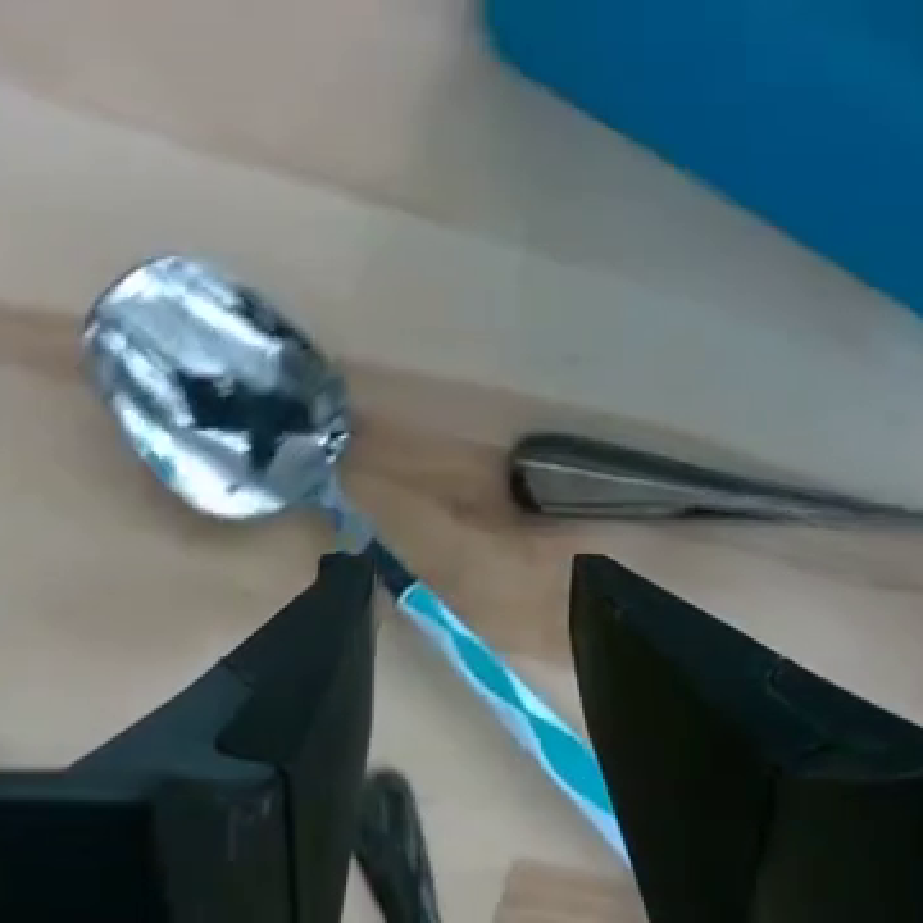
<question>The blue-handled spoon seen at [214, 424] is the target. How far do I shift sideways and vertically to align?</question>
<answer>left: 2.0 inches and up: 0.1 inches</answer>
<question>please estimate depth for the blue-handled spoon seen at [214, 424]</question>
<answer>6.6 inches</answer>
